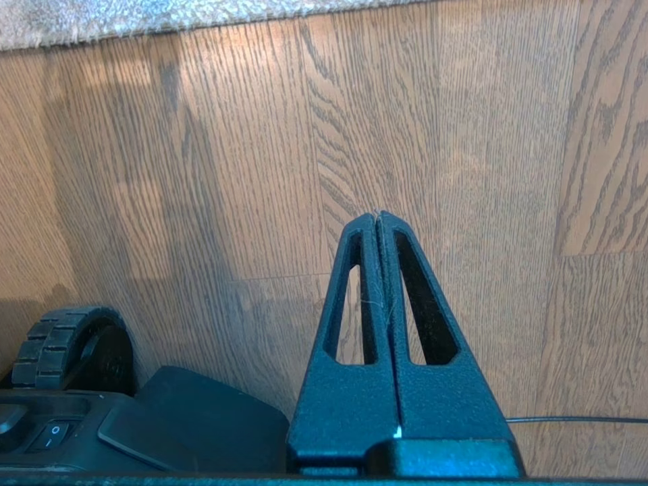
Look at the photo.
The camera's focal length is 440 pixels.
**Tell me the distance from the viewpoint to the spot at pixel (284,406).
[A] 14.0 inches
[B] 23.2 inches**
B

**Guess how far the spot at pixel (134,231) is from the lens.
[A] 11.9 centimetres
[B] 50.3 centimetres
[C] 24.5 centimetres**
B

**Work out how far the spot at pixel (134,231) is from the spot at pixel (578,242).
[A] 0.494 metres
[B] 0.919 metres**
A

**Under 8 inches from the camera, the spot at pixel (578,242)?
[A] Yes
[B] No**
B

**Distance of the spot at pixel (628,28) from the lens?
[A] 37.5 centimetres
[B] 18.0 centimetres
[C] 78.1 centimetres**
A

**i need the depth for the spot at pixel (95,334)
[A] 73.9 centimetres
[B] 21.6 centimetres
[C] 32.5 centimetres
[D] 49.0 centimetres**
D

